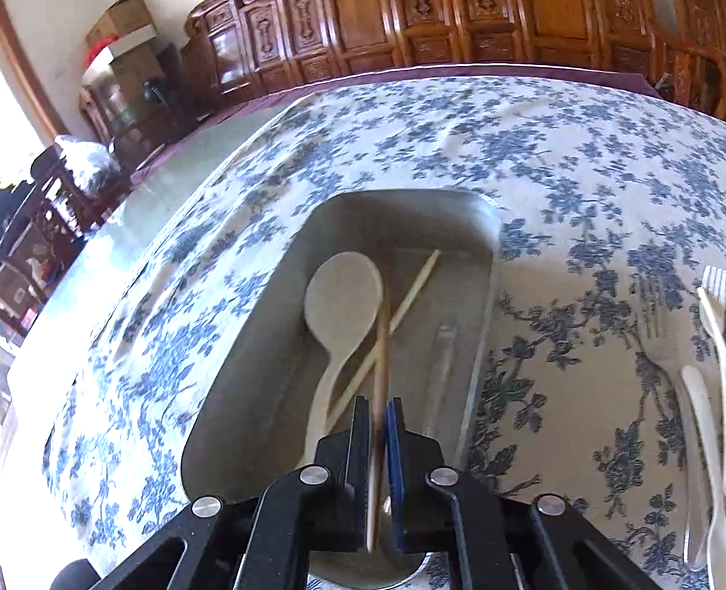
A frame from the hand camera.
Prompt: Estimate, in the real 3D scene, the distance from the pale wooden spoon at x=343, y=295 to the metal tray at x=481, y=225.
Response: ~9.5 centimeters

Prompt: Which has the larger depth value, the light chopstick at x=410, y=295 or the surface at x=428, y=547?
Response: the light chopstick at x=410, y=295

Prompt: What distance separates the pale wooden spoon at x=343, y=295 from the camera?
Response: ~21.3 centimeters

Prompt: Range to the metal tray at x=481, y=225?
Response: ~20.0 centimeters

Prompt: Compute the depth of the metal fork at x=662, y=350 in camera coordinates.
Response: ~14.7 centimeters

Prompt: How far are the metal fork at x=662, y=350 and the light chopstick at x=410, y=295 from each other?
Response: ~17.0 centimeters

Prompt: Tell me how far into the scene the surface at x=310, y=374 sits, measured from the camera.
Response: ~20.9 centimeters

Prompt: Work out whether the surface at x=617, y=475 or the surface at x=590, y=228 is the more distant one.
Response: the surface at x=590, y=228

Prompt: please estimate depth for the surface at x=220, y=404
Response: ~16.0 centimeters

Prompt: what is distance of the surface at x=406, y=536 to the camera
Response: ~6.1 centimeters

